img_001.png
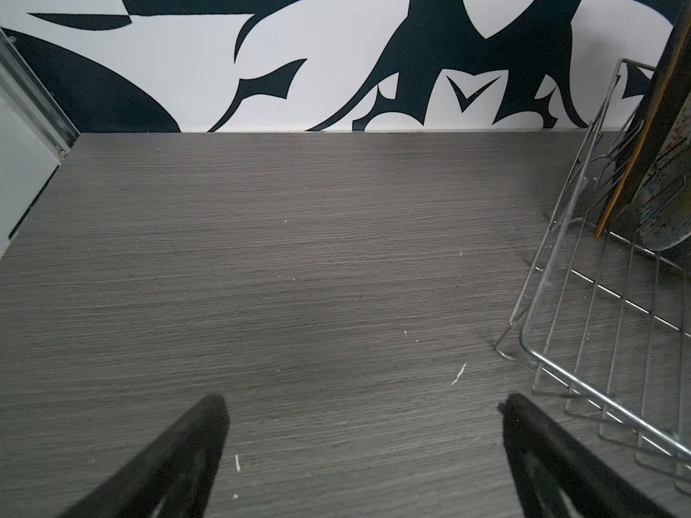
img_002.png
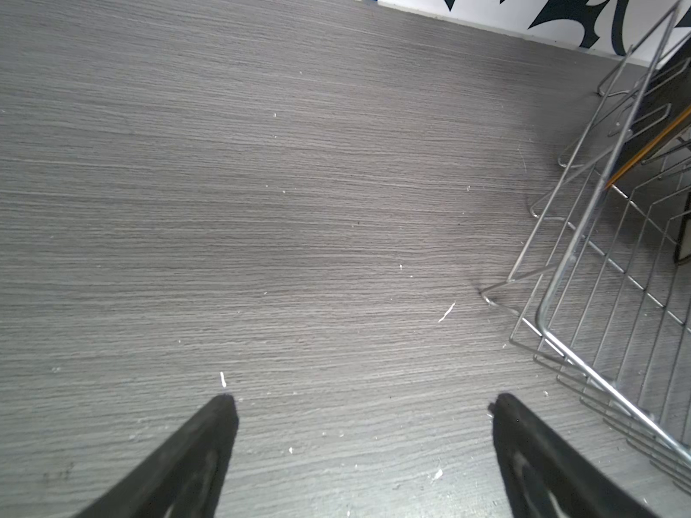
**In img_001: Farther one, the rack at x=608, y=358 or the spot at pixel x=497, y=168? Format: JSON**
{"result": "spot at pixel x=497, y=168"}

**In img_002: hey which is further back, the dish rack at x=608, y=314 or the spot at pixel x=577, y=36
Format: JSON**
{"result": "spot at pixel x=577, y=36"}

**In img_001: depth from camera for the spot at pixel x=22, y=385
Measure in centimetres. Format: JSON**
{"result_cm": 24.3}

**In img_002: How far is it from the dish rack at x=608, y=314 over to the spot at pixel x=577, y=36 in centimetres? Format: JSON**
{"result_cm": 39.2}

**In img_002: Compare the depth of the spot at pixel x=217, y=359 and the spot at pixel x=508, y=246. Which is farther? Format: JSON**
{"result": "spot at pixel x=508, y=246"}

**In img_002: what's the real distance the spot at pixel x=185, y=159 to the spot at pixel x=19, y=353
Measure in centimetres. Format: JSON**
{"result_cm": 15.9}

